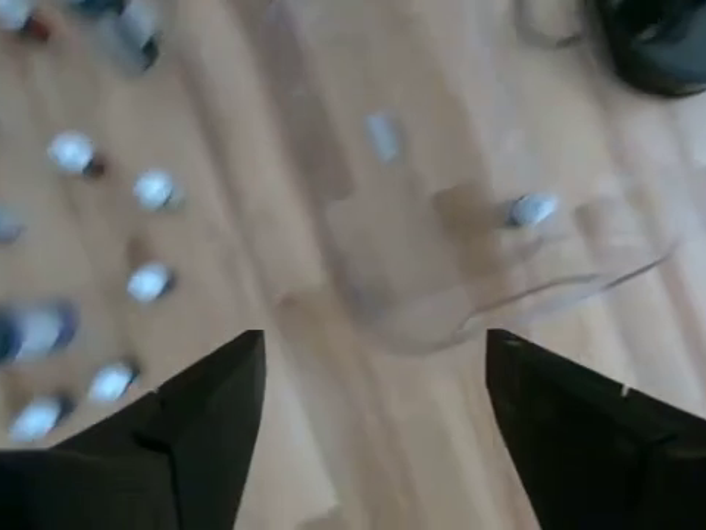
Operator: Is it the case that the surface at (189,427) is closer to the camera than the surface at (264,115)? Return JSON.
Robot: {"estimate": true}
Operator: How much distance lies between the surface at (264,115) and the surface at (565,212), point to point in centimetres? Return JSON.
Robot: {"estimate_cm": 22}
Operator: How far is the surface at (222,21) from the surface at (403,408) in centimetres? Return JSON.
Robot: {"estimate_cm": 29}
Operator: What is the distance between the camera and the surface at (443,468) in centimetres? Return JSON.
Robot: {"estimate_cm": 32}
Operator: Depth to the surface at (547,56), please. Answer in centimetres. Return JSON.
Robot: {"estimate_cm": 34}
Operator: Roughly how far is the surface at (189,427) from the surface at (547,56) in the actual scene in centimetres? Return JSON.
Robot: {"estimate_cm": 36}
